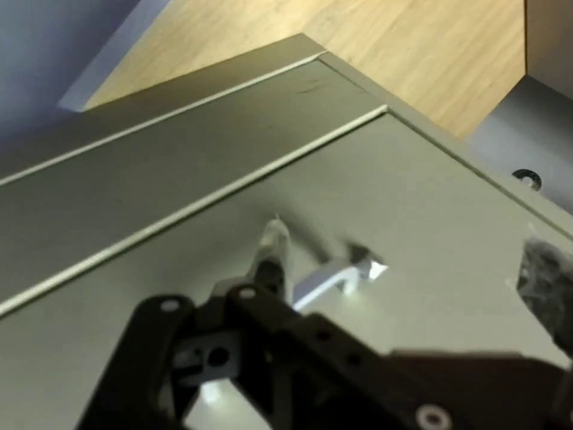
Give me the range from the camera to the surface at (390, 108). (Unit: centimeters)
35.0cm.
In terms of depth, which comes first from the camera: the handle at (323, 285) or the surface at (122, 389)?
The surface at (122, 389).
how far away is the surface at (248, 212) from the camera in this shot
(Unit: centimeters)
27.8cm.
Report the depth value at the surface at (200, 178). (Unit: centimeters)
29.4cm.
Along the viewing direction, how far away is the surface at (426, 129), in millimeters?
337mm.
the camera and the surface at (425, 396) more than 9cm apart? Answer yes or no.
No.
